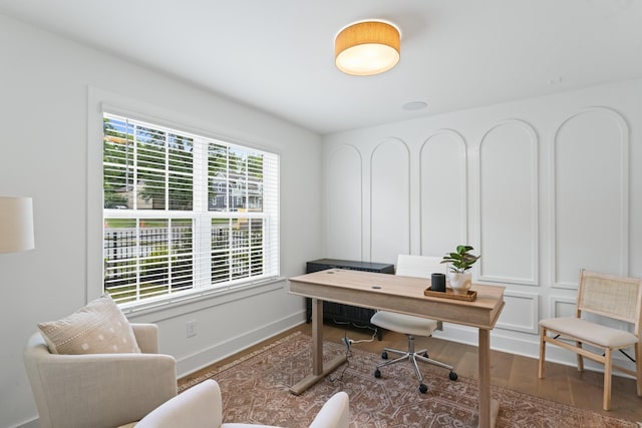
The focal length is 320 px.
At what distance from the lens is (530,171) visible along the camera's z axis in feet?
10.3

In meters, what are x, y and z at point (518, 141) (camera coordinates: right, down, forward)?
(1.99, -0.73, 3.19)

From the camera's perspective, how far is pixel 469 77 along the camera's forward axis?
8.79ft

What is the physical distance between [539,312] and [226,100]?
3707 millimetres

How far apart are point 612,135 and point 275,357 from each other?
3.67 metres

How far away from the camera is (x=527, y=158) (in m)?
3.15

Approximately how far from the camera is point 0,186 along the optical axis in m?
1.81

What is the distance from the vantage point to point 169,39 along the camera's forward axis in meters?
2.10

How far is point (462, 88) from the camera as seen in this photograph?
2904 millimetres

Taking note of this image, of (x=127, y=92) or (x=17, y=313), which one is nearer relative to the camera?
(x=17, y=313)

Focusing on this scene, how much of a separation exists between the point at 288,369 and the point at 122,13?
9.35ft

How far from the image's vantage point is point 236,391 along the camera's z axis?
2457 millimetres

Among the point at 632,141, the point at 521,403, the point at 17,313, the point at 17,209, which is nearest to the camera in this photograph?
the point at 17,209

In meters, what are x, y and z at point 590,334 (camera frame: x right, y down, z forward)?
(2.04, 0.91, 2.40)

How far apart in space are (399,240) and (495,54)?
2195mm

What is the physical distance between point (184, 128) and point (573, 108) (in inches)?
140

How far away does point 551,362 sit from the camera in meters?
2.97

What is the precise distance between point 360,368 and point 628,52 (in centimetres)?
319

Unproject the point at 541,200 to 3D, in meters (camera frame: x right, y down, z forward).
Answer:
(2.15, -0.13, 3.09)

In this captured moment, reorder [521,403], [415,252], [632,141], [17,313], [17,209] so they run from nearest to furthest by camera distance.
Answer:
1. [17,209]
2. [17,313]
3. [521,403]
4. [632,141]
5. [415,252]

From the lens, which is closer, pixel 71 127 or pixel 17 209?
pixel 17 209

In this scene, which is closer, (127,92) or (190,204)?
(127,92)

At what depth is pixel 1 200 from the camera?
4.71 ft
